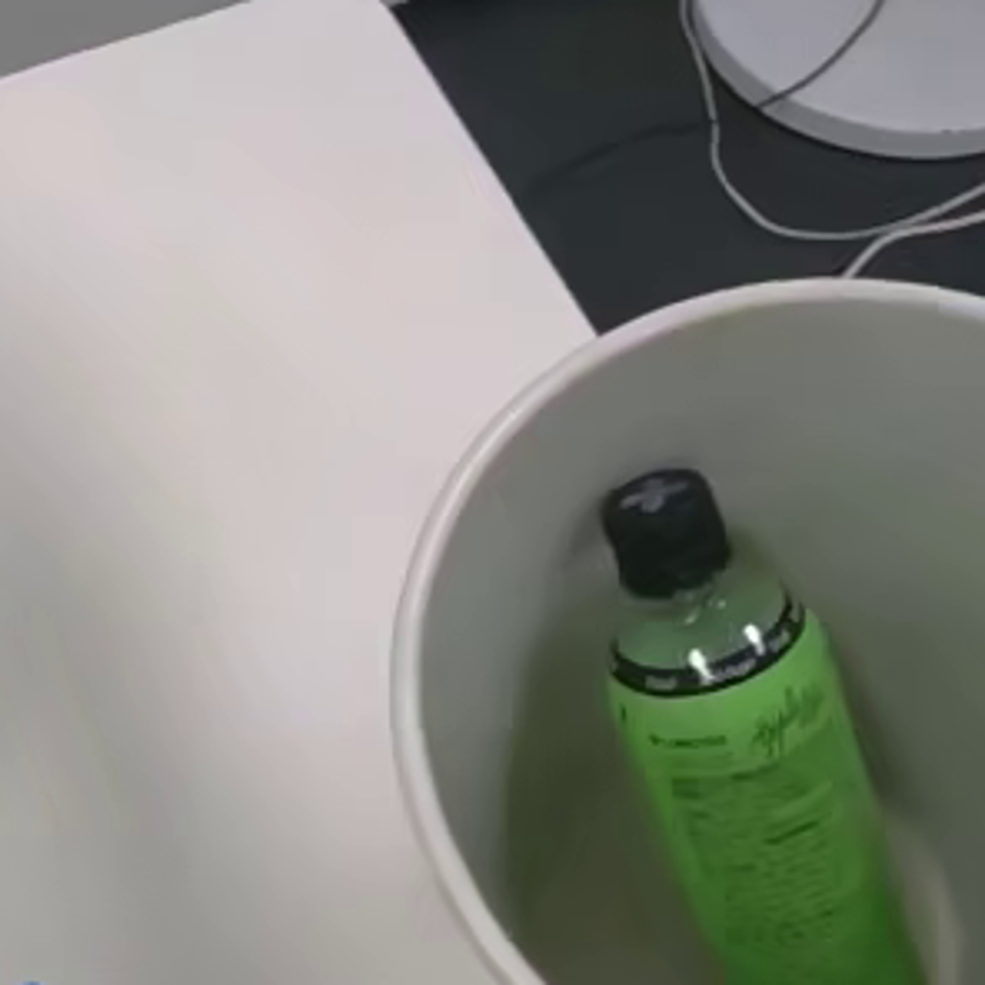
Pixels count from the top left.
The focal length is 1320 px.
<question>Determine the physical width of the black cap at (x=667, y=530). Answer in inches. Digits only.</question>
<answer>1.2</answer>
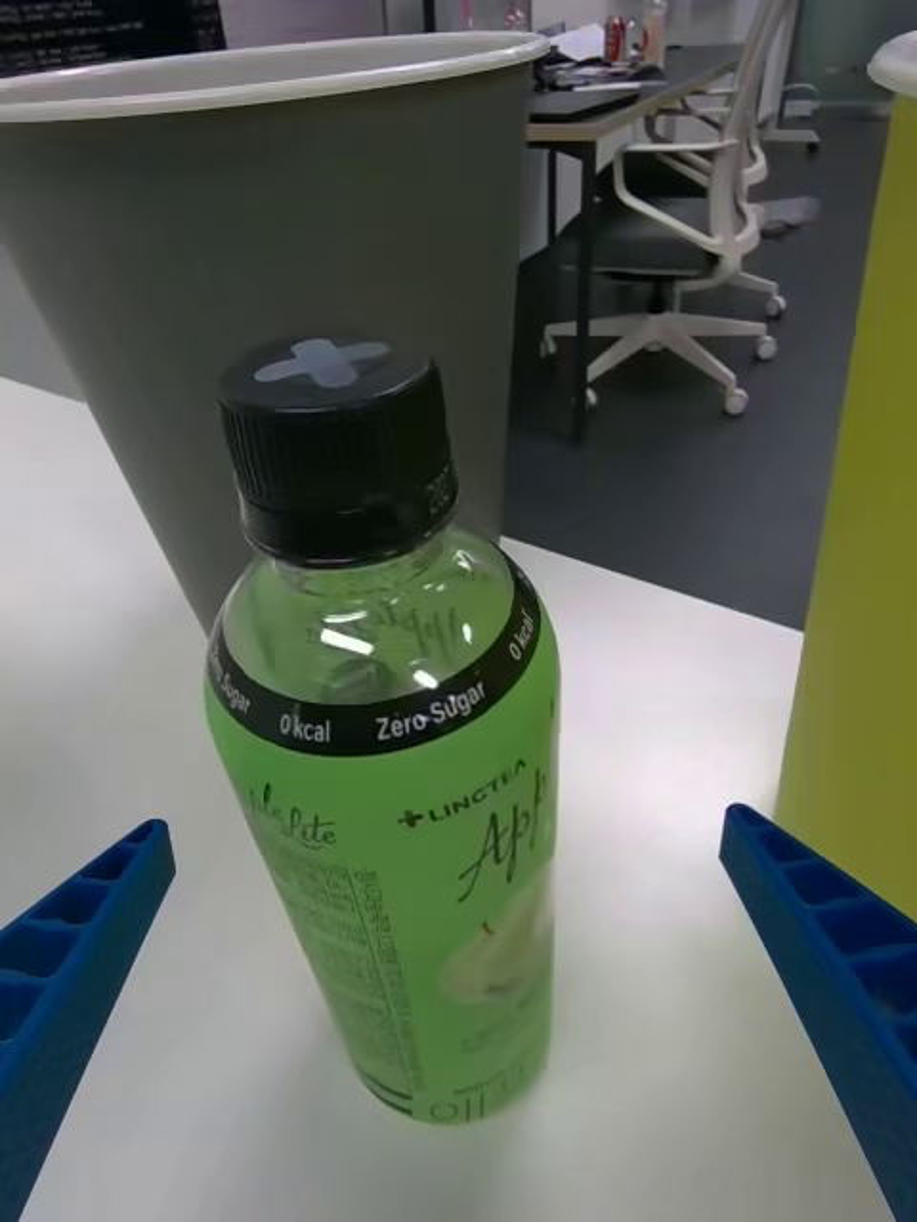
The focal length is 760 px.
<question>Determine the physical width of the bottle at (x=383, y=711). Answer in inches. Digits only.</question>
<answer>2.2</answer>
